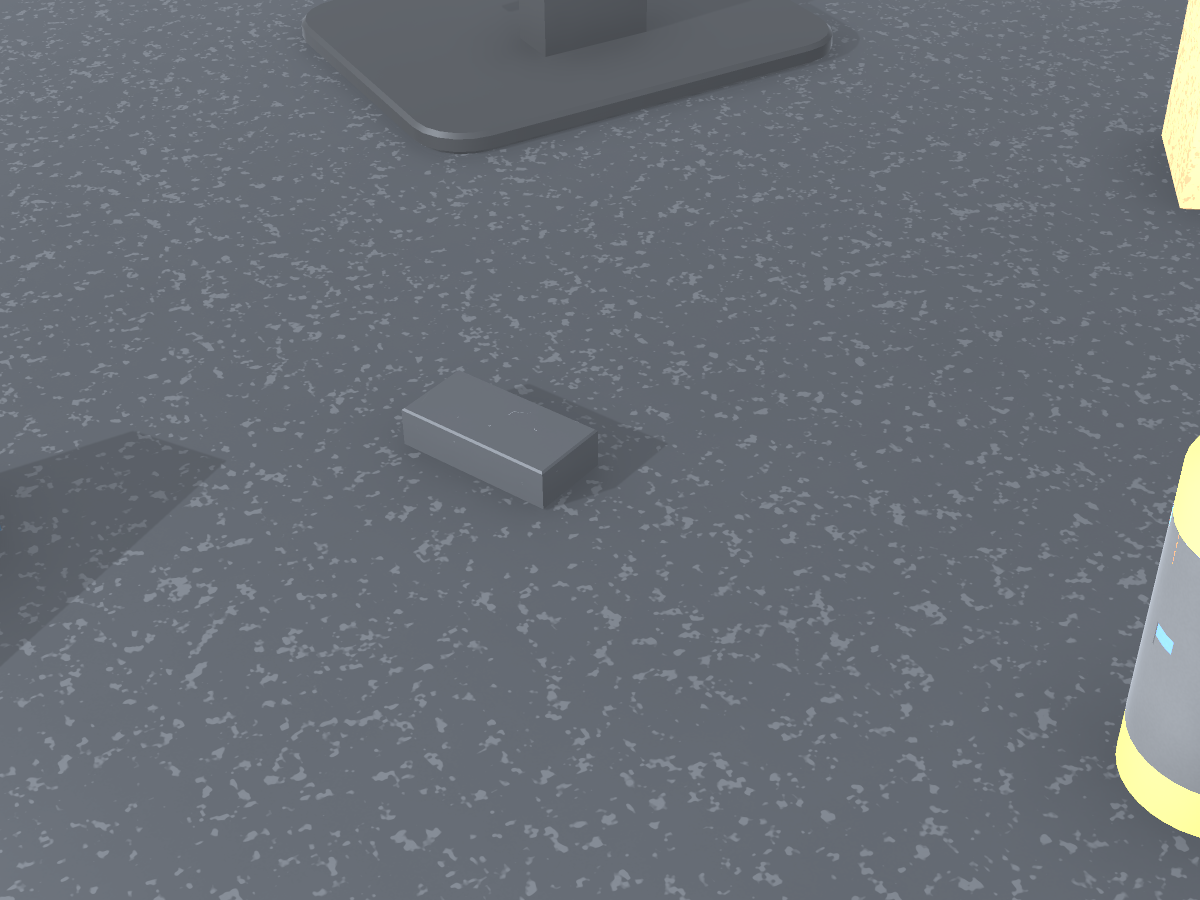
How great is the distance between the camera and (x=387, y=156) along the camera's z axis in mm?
769

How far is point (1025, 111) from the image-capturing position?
31.46 inches

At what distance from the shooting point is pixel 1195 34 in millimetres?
721

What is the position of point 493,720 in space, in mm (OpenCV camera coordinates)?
(-30, 76, 497)

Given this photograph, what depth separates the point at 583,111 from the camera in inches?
30.90

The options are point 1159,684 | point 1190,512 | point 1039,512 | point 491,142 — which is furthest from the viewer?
point 491,142

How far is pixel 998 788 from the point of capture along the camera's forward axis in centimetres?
47.5

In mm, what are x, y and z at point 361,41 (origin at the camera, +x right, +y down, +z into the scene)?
(-113, -193, 841)

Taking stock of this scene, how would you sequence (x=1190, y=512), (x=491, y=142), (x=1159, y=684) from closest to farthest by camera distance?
(x=1190, y=512) → (x=1159, y=684) → (x=491, y=142)

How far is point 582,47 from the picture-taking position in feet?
2.735

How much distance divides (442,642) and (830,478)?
145 mm

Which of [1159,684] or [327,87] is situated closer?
[1159,684]

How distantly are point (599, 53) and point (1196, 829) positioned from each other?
19.28 inches

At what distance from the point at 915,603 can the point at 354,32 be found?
453 mm

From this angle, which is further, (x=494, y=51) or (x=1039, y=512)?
(x=494, y=51)

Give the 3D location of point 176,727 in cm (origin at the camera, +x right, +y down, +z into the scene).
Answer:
(-11.8, 7.7, 49.5)

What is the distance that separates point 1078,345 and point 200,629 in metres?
0.329

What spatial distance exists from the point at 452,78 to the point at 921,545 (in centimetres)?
36.2

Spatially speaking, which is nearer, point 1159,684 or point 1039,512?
point 1159,684

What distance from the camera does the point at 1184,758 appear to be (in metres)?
0.450

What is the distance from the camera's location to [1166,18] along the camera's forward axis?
0.881 meters

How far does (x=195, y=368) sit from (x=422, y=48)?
260 millimetres

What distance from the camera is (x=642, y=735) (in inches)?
19.35
